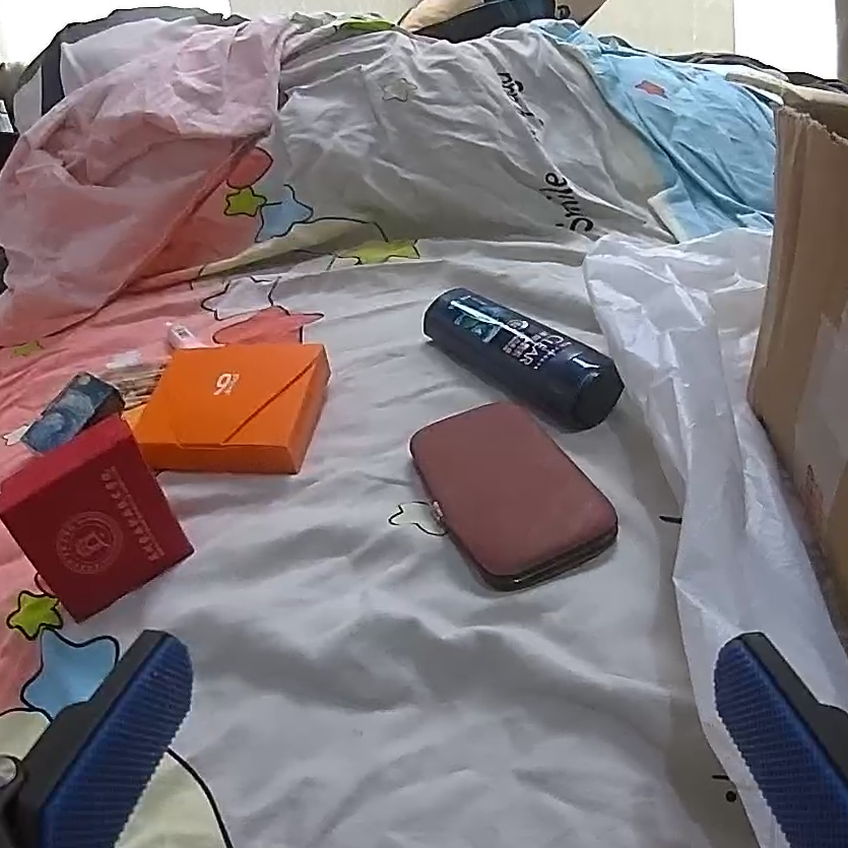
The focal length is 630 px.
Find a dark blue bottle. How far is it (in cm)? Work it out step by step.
Location: (521, 359)
Edges: (501, 391), (540, 322)
Size in the image = sqrt((540 - 501)^2 + (391 - 322)^2) = 79 px
True size ≈ 4.3 cm
Depth = focal length * true size / size in the image = 630 * 4.3 / 79 = 34.3 cm
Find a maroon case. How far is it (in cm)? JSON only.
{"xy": [511, 496], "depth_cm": 26.0}
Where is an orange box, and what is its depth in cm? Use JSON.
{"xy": [240, 419], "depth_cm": 30.6}
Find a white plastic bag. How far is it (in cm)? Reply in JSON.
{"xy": [666, 379], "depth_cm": 24.7}
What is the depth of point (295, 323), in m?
0.430
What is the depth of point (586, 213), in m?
0.509
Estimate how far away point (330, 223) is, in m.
0.517
